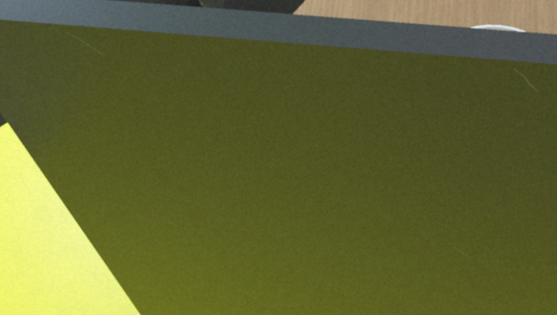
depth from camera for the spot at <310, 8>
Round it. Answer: 47in.
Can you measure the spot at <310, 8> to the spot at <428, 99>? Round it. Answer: 29in.
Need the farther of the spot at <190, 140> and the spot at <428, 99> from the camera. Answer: The spot at <190, 140>.
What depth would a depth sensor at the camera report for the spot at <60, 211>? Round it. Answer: 72in.
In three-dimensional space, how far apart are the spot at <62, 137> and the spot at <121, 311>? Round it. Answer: 47in.
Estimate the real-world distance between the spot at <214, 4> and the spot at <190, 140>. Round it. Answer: 5in.
